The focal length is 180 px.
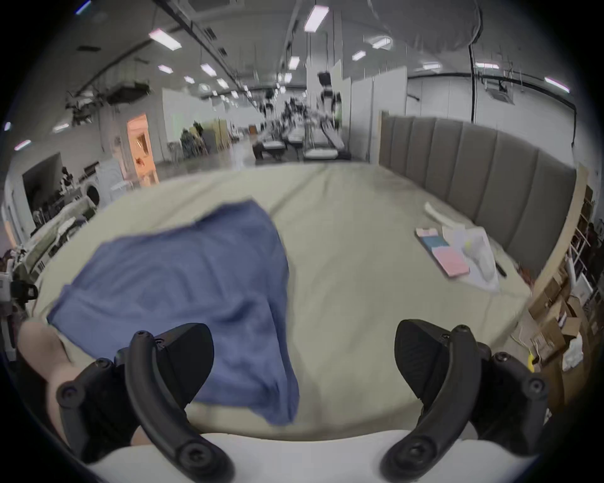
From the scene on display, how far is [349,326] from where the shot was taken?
0.701ft

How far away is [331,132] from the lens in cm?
233.1

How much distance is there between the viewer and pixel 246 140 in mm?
6749

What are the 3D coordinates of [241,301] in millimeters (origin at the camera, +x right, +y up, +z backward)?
(-83, -83, -231)

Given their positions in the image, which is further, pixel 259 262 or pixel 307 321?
pixel 259 262

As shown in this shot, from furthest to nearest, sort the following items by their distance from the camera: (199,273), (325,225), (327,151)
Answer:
(327,151) > (325,225) > (199,273)

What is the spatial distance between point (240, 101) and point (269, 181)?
7.979 metres

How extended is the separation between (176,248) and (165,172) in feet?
19.451

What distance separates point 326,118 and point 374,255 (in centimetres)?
247.6

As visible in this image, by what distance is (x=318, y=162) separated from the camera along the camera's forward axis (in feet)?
8.043

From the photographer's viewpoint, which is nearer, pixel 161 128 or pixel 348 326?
pixel 348 326

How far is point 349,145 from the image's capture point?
12.838 ft

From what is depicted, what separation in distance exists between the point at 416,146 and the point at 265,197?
76.1 centimetres

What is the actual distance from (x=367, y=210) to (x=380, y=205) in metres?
0.069

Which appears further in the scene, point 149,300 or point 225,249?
point 225,249

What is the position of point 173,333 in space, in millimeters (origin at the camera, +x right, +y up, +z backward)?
(-61, -43, -64)

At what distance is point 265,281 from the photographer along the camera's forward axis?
0.893 feet

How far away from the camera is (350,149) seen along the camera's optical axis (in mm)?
3907

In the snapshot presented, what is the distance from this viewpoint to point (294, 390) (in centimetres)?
14.5

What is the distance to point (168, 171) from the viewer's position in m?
4.156

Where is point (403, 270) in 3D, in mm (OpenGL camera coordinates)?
(189, -53, -295)

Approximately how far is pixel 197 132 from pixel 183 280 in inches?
297.64

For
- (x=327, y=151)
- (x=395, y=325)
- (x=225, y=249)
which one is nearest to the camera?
(x=395, y=325)
